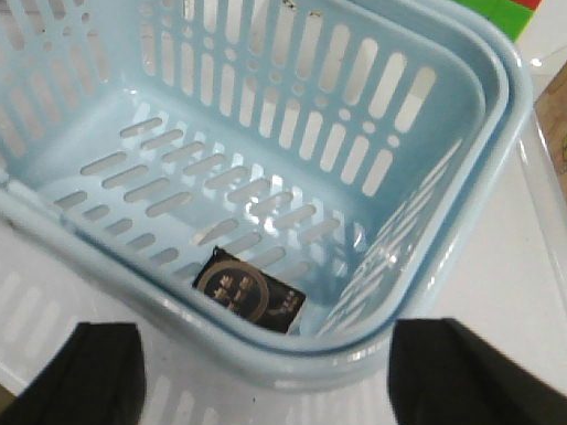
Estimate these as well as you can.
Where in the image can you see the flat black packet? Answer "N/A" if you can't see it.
column 249, row 290

